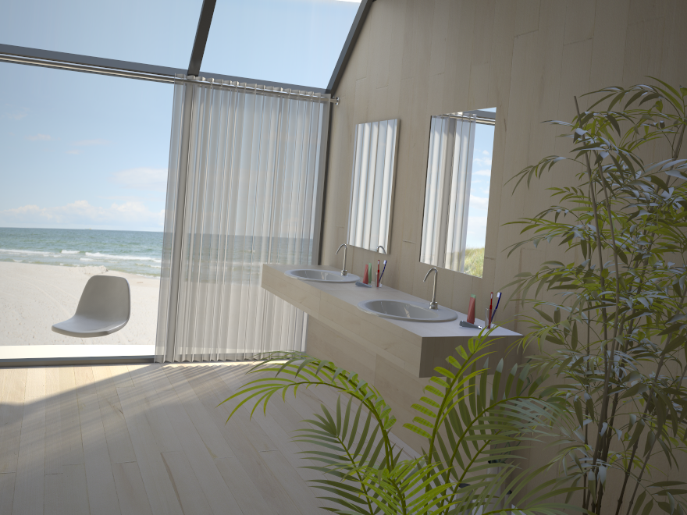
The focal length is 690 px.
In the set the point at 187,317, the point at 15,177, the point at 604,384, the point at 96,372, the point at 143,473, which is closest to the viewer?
the point at 604,384

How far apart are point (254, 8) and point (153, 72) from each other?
10.7 metres

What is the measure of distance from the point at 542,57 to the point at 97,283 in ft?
10.5

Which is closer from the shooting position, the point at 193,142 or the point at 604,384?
the point at 604,384

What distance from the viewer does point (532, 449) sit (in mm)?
3122

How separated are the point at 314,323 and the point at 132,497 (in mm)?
2388

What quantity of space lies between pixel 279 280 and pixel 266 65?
36.4 ft

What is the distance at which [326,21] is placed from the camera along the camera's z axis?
49.1 feet

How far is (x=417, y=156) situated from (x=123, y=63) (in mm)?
2241

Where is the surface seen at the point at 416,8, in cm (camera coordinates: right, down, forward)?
(45, -155, 420)

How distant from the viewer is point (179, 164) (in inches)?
196

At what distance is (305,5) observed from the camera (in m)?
14.9

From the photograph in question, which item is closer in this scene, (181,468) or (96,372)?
(181,468)

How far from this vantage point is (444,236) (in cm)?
384

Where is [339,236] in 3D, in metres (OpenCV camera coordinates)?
(-0.03, -0.16, 5.20)

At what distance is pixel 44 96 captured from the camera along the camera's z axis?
546 inches

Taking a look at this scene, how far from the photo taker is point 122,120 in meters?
14.5

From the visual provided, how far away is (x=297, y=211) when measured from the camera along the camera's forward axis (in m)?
5.30

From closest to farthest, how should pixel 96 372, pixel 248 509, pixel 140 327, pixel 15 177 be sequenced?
pixel 248 509, pixel 96 372, pixel 15 177, pixel 140 327

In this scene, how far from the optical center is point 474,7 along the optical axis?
3.61 m

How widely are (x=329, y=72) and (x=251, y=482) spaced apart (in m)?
12.9

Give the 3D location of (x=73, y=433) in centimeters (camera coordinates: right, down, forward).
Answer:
(-140, 91, 369)

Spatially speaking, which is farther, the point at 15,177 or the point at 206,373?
the point at 15,177
